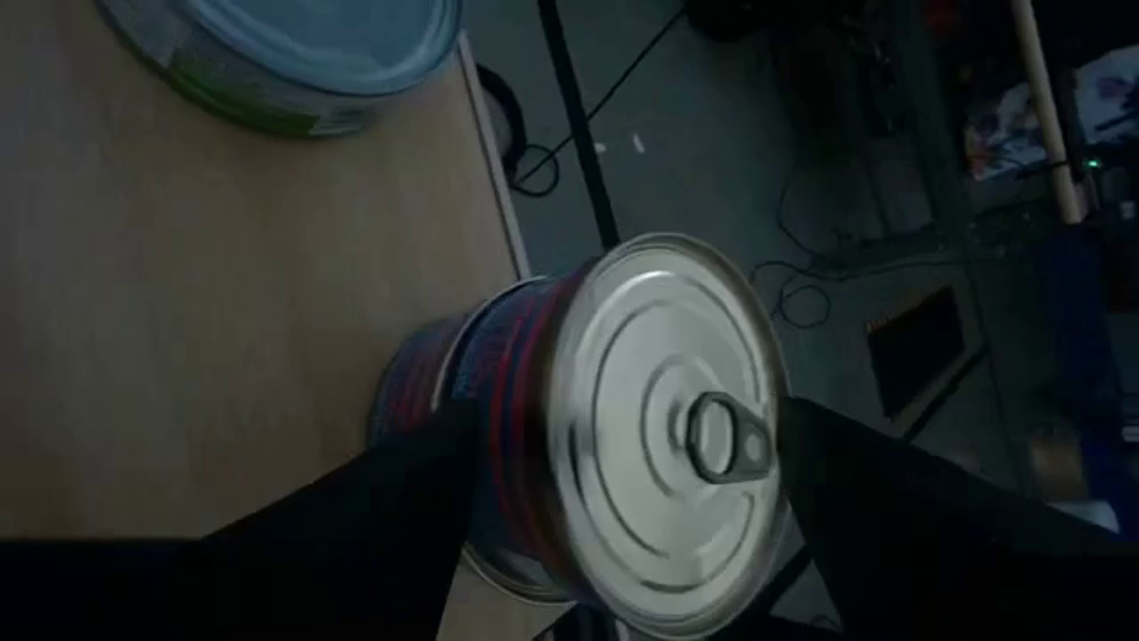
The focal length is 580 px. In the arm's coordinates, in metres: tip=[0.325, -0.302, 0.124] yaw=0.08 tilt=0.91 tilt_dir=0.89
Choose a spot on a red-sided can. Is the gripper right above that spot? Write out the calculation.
Red-sided can: pixel (622, 444)
Going straight down, the gripper lands at: (627, 422)
Offset right in the picture ≈ -0.001 m
Offset up in the picture ≈ -0.004 m
Picture right, in the arm's axes = (cos(yaw), sin(yaw)) = (cos(0.08), sin(0.08)) = (0.997, 0.080)
Picture up, in the arm's axes = (-sin(yaw), cos(yaw)) = (-0.080, 0.997)
Move = offset right × picture right + offset up × picture up = -0.001 × (0.997, 0.080) + (-0.004) × (-0.080, 0.997) = (-0.001, -0.004) m
Goal = tip + move = (0.325, -0.302) + (-0.001, -0.004) = (0.324, -0.306) m
Distance to move = √((-0.001)² + (-0.004)²) = 0.004 m
Lined up (within 0.02 m)? 0.004 < 0.02, so yes
